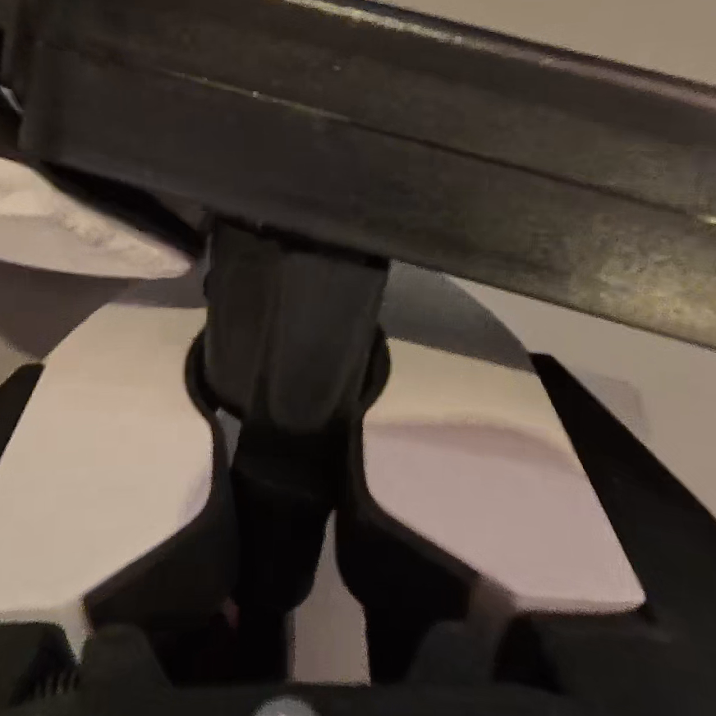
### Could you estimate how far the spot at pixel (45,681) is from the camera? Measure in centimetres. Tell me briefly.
Estimated at 6.3 cm.

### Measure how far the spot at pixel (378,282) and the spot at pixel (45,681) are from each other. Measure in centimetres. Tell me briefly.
About 5.2 cm apart.

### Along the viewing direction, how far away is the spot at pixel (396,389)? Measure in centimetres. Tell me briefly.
About 9.1 cm.

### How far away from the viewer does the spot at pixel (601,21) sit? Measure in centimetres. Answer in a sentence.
It's roughly 29.5 cm from the lens.

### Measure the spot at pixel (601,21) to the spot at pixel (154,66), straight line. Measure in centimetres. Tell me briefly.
Approximately 29.4 cm.

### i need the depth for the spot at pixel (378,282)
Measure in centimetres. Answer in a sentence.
It's 7.7 cm away.

